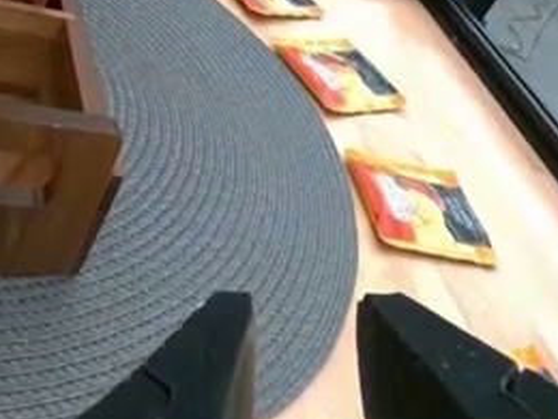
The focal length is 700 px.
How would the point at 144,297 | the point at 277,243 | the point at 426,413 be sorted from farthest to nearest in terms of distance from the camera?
the point at 277,243 → the point at 144,297 → the point at 426,413

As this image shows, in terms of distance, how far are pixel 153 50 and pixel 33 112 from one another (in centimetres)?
17.1

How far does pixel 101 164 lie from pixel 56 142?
1.5cm

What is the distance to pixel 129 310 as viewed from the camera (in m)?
0.23

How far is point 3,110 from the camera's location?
6.90 inches

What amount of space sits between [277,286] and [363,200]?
0.292ft

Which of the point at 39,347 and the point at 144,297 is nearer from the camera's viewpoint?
the point at 39,347

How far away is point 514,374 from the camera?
2.93 inches

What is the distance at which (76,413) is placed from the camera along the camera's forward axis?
0.20 meters

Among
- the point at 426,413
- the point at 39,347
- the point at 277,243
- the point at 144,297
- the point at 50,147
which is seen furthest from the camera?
the point at 277,243

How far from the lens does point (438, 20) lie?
1.851ft

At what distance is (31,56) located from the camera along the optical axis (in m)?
0.25

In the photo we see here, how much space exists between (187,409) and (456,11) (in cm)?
54.5

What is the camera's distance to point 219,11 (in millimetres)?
404

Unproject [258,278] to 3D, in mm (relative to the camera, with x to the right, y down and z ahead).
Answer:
(-9, 26, 270)

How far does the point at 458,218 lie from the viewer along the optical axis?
367 mm

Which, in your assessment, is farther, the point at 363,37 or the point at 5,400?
the point at 363,37

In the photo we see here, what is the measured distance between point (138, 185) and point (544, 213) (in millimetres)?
262

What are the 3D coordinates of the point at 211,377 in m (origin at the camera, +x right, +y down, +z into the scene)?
(-0.007, 0.017, 0.072)

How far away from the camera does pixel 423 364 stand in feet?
0.25

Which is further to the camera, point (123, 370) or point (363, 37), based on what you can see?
point (363, 37)

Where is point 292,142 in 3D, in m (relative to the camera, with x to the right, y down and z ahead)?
(0.006, -0.033, 0.345)

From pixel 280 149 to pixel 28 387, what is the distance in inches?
6.94
